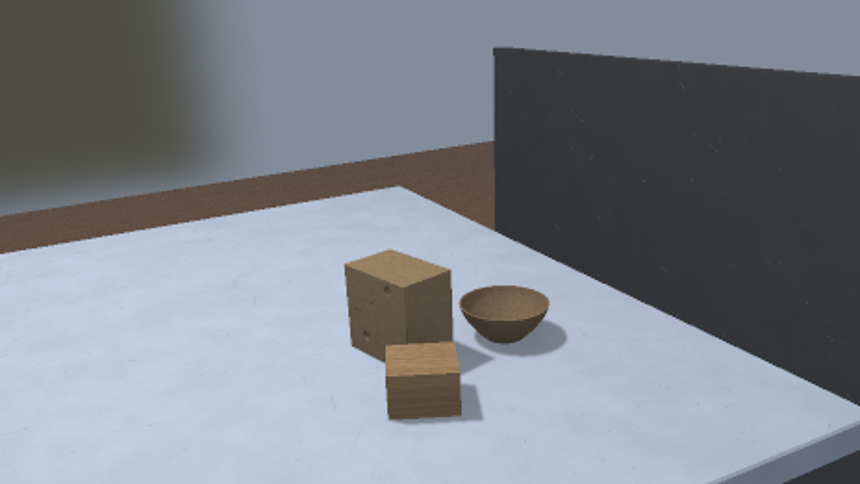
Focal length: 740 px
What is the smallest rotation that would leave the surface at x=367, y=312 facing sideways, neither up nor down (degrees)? 0
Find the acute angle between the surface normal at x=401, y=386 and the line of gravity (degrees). 89
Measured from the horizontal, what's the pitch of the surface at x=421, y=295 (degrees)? 90
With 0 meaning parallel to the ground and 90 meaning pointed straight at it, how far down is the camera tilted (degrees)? 19
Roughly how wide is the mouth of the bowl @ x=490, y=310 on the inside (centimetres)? 8.6
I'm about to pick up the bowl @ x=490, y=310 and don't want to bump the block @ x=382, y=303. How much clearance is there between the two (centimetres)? 2.1
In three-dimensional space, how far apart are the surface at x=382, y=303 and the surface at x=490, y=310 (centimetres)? 14.6
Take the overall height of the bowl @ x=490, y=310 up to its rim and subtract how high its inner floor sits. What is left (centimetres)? 3.3
